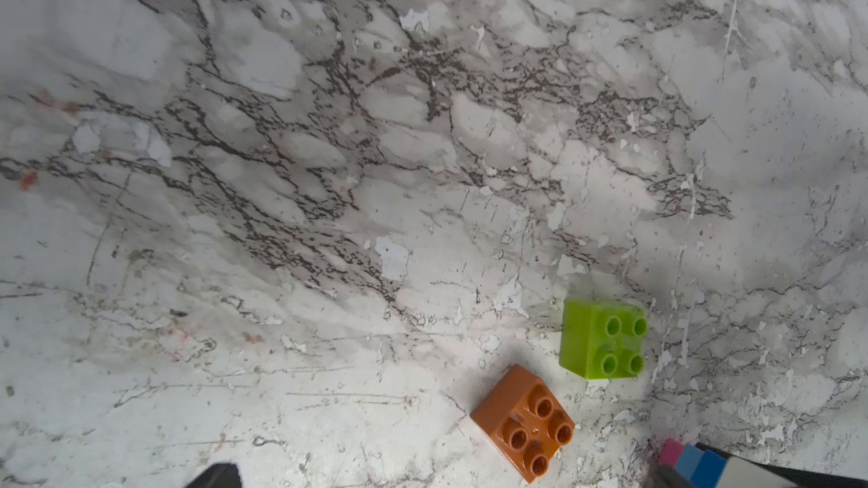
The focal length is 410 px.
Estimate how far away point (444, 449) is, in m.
0.183
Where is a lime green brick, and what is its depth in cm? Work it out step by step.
Position in the image: (604, 340)
Edges: (560, 336), (642, 344)
Size in pixels = √((642 - 560)² + (344 - 336)²) = 82 px
Actual size ≈ 3.7 cm
Depth = focal length · actual size / size in pixels = 410 · 3.7 / 82 = 18.5 cm
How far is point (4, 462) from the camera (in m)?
0.127
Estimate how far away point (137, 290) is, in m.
0.137
